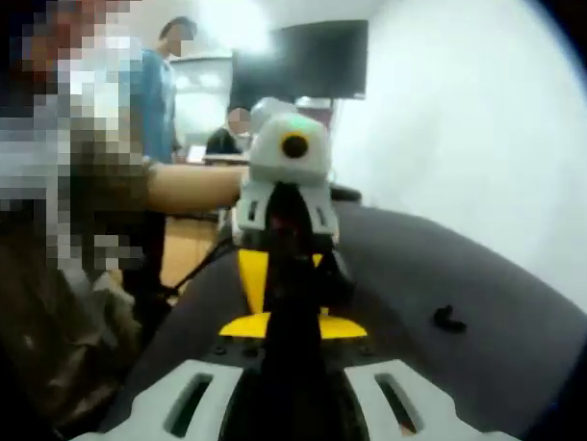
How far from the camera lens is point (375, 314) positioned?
0.460ft

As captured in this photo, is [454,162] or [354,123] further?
[354,123]

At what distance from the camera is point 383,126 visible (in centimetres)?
105.2

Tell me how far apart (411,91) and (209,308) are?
1164 mm

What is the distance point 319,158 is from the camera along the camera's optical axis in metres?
0.18

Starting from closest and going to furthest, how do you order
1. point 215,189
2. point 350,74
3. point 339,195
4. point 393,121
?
1. point 215,189
2. point 350,74
3. point 393,121
4. point 339,195

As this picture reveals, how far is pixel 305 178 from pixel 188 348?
168 mm

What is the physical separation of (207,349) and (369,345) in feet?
0.28

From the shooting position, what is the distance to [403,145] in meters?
0.89

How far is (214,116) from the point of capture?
216.5cm

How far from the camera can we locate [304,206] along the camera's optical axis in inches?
7.28

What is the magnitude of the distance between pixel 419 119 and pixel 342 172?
948 mm

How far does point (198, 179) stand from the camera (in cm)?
27.4

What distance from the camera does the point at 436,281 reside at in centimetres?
19.9

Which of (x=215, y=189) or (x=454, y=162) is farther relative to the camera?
(x=454, y=162)

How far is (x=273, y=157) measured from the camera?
175 mm

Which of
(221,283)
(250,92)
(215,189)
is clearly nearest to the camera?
(221,283)

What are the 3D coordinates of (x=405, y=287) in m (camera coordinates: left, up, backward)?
(-0.119, -0.071, -0.185)

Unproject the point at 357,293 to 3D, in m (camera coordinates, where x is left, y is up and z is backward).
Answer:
(-0.058, -0.066, -0.170)

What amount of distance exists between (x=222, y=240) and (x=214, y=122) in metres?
2.46

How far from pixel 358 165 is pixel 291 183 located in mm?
1337

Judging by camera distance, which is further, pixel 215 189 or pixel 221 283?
pixel 215 189

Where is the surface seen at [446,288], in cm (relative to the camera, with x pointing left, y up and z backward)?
(-18.3, -8.1, -18.2)
